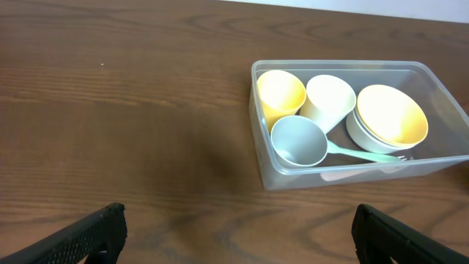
From the viewpoint of this photo, the fork is 15.5 in away.
From the fingertips, the distance to the container near 442,151 comes to 16.8 in.
The side-to-side move that centers the gripper on the fork is 6.4 in to the right.
